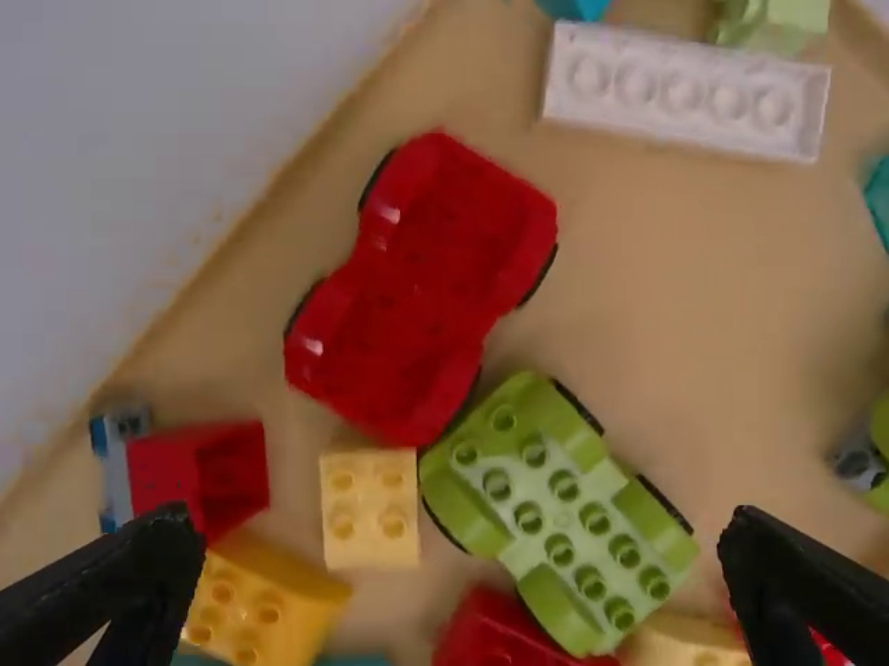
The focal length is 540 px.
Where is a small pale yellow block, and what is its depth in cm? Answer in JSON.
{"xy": [370, 507], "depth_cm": 18.5}
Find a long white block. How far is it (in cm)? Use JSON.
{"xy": [684, 90], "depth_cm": 18.2}
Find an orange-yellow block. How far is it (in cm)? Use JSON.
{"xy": [263, 605], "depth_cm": 18.4}
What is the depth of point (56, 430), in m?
0.19
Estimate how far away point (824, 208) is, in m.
0.20
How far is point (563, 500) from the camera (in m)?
0.18
